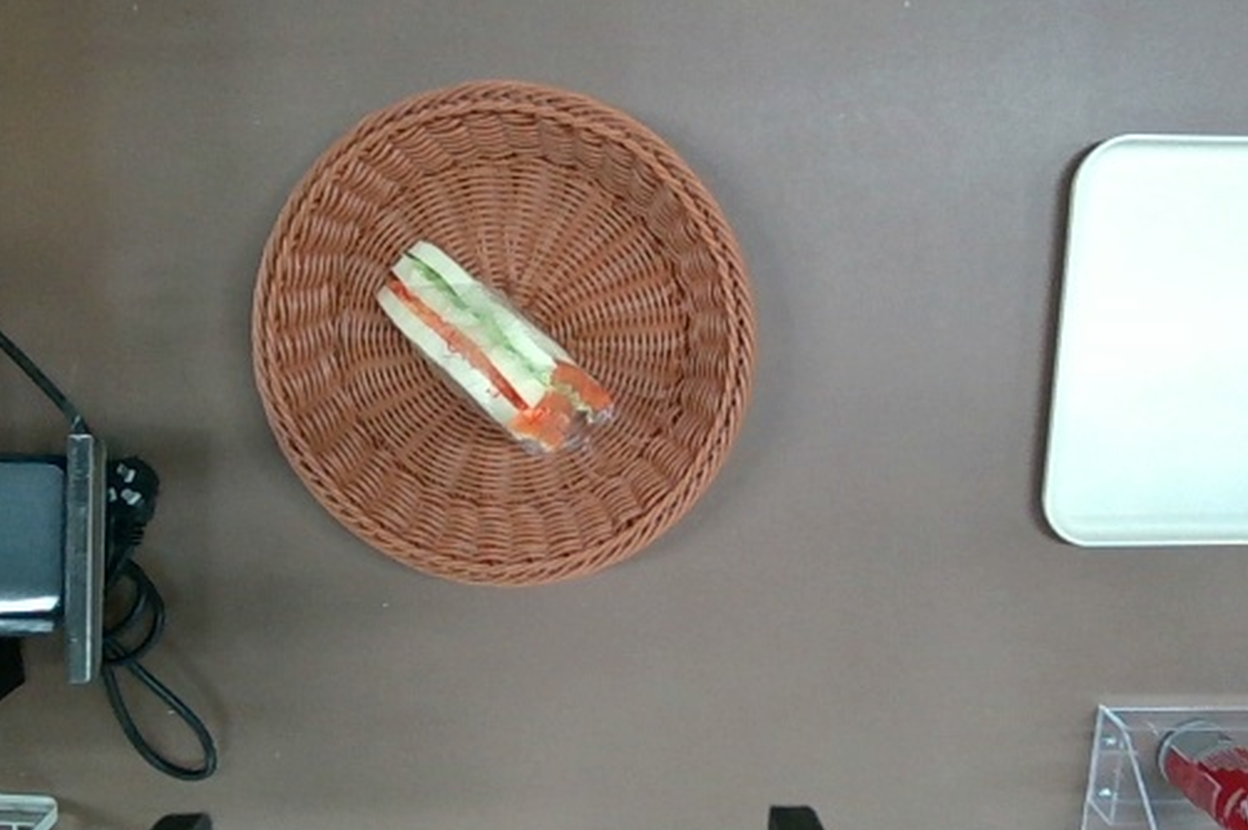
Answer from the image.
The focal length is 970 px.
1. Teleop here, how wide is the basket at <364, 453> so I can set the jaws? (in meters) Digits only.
0.290
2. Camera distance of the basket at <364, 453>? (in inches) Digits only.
23.8
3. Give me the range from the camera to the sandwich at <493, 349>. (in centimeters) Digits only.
50.8
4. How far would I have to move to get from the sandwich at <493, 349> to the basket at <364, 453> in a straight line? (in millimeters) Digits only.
146
